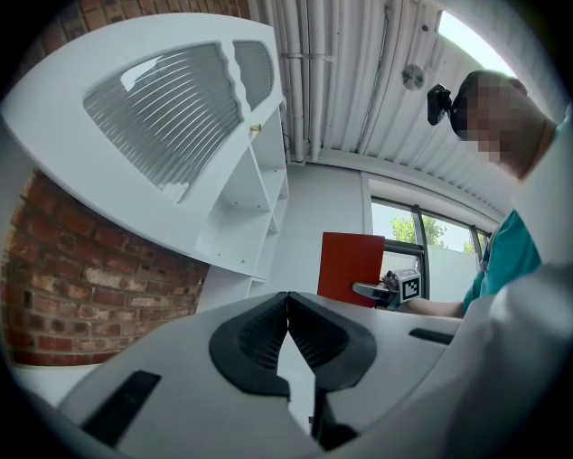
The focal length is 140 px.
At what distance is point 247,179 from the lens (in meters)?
0.477

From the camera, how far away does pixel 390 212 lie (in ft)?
5.434

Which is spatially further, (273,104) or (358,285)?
(273,104)

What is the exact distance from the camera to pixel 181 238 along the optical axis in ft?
0.582

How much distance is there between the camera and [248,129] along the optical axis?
0.919 ft

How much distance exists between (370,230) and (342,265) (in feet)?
3.713

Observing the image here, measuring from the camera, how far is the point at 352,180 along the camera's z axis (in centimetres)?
150.7

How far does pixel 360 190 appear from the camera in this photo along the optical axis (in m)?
1.442

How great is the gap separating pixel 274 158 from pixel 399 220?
190.5cm

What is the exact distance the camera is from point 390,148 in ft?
4.293

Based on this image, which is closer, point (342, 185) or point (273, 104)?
point (273, 104)

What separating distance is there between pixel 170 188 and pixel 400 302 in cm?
51.8

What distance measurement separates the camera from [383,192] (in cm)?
160.9

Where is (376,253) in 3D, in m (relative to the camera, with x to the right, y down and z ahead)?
(0.240, 0.064, 0.323)

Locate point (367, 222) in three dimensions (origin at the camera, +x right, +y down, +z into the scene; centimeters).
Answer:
(82.5, -6.8, 127.4)

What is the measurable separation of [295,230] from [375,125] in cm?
147.9

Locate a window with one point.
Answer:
(398, 234)

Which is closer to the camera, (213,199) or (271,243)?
(213,199)
